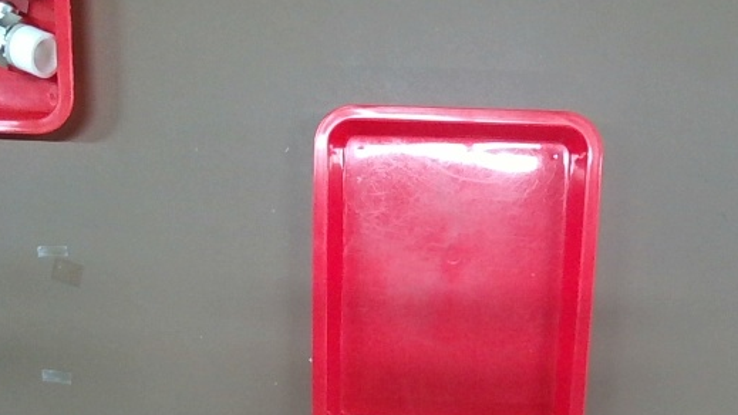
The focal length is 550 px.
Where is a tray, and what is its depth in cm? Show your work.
Position in the image: (458, 213)
Edge pixels: (313, 278), (592, 286)
Size in the image = √((592 - 313)² + (286 - 278)²) = 279 px
True size ≈ 26.2 cm
Distance from the camera = focal length · true size / size in the image = 550 · 26.2 / 279 = 51.6 cm
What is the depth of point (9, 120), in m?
0.522
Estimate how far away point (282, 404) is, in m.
0.569
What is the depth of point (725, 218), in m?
0.535
